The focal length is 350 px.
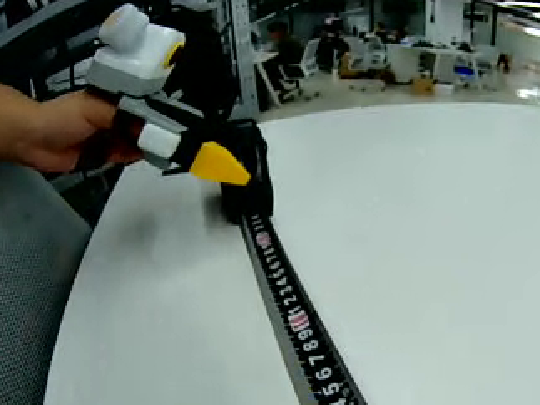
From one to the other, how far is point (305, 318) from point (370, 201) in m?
0.166

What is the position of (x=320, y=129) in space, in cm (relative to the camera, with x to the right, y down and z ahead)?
(7.8, -12.4, 59.1)

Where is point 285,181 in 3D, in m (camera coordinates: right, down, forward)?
(0.016, -0.024, 0.406)

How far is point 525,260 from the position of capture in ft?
0.673

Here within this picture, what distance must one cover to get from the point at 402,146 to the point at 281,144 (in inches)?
7.11

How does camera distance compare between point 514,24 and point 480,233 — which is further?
point 514,24

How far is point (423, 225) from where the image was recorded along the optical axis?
0.273 meters

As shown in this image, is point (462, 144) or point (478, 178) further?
point (462, 144)

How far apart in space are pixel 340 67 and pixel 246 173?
5264 mm

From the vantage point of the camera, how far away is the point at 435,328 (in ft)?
0.565

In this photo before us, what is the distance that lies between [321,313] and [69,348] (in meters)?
0.199

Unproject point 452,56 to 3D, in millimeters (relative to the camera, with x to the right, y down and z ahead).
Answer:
(2310, -2224, 4249)

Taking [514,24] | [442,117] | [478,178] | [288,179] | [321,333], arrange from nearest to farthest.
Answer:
[321,333], [478,178], [288,179], [442,117], [514,24]

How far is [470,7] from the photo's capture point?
4.461 meters

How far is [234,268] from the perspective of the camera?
10.73 inches

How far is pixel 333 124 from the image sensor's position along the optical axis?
0.610 meters

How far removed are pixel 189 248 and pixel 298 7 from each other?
5.754 meters

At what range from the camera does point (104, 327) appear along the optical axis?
9.63 inches

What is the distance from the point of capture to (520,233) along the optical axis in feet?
0.776

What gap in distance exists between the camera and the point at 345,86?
4.754 m

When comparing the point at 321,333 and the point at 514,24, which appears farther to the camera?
the point at 514,24

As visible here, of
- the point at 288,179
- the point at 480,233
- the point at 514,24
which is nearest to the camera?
the point at 480,233

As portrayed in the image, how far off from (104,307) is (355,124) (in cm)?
47.4
